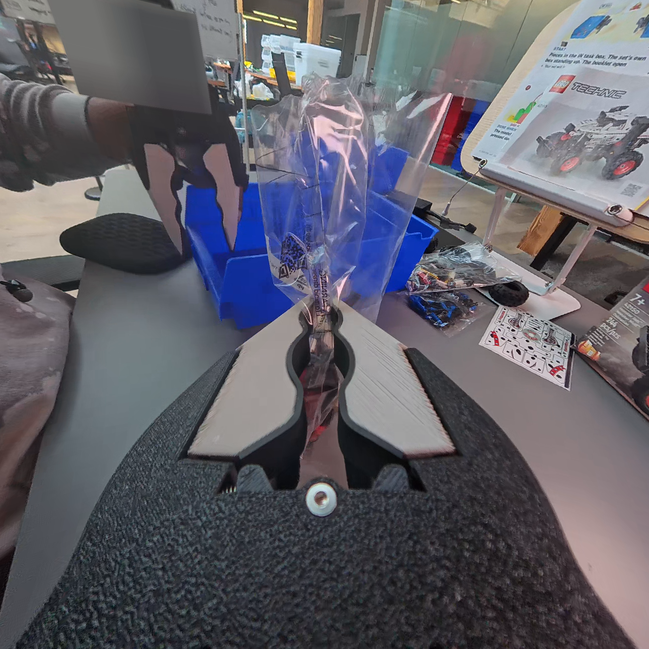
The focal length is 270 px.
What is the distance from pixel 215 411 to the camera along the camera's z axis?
7.3cm

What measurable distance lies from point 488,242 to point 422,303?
258mm

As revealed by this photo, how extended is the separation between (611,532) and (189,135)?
1.627 feet

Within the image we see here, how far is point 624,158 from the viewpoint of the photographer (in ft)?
1.034

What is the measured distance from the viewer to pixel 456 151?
4264mm

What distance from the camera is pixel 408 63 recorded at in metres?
4.555

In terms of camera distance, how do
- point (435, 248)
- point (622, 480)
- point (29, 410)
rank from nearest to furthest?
point (29, 410) → point (622, 480) → point (435, 248)

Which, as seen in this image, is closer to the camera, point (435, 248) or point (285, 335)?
point (285, 335)

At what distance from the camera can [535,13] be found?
118.33 inches

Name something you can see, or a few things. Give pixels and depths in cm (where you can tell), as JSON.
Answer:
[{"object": "blue bin", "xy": [256, 281], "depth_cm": 27.7}, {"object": "grey table", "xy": [140, 351], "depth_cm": 28.4}, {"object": "stand", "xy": [497, 211], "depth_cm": 48.2}, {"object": "clear plastic bag", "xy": [326, 175]}, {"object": "sticker sheet", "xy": [526, 342], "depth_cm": 37.4}, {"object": "loose black tyre", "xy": [509, 293], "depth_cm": 41.5}]

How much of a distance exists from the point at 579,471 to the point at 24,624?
1.331ft

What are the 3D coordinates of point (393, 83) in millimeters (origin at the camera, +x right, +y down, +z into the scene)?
(1233, -4282, 4835)

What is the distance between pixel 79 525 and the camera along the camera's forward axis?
0.582 feet

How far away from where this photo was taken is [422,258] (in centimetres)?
48.3

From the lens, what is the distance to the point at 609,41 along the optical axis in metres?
0.342

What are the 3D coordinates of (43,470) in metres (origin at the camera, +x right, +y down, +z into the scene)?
(-0.203, 0.106, 0.197)

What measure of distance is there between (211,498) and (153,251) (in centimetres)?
43.1

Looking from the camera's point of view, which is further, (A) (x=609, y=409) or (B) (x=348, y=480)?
(A) (x=609, y=409)
